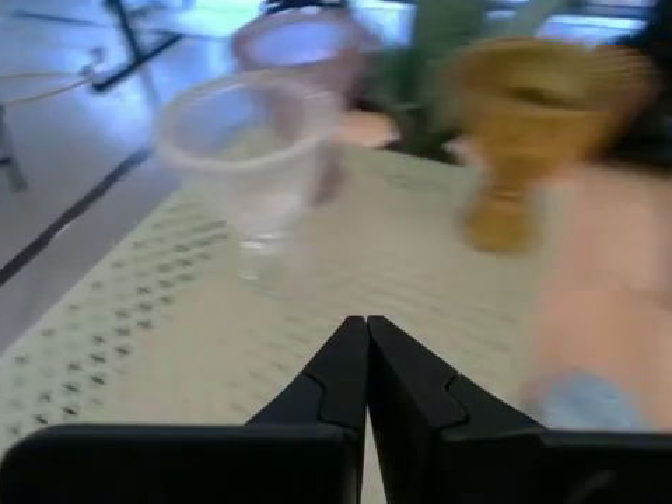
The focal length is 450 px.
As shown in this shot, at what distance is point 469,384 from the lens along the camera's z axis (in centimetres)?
7.2

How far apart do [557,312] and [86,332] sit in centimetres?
33.6

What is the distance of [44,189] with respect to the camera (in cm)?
178.5

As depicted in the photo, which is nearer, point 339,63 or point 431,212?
point 339,63

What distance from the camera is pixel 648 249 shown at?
410 millimetres

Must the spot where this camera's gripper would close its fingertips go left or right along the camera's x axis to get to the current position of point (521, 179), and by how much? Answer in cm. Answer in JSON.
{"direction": "right", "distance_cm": 7.7}

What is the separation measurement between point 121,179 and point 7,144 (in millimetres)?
561

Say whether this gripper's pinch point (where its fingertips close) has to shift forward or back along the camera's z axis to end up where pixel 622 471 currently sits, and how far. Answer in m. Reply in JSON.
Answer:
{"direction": "back", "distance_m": 0.074}

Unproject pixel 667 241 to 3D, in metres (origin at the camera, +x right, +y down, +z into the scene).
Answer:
(0.298, -0.009, 0.416)

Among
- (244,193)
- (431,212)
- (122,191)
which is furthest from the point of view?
(122,191)

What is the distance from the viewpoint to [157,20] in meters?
2.96

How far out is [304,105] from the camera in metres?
0.18

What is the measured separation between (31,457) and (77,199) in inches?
78.06

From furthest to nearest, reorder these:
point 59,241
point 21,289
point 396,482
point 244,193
1. point 59,241
2. point 21,289
3. point 244,193
4. point 396,482

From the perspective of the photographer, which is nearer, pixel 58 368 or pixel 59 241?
pixel 58 368

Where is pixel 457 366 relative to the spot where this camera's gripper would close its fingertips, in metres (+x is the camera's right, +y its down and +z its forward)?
(0.044, 0.028, 0.081)

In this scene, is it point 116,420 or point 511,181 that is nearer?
point 116,420

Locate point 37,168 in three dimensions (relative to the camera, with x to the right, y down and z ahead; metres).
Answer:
(-1.280, -0.356, 1.883)

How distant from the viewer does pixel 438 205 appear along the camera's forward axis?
260 mm

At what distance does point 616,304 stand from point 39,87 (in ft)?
9.41

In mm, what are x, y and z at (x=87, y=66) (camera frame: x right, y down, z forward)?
(-1421, -1060, 2530)

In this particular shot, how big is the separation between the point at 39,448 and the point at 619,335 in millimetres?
401

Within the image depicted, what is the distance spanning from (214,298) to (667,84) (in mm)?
475

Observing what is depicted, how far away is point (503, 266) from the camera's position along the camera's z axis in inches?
8.93

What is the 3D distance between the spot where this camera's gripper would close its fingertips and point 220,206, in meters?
0.09

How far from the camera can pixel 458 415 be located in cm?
6.1

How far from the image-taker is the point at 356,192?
0.886ft
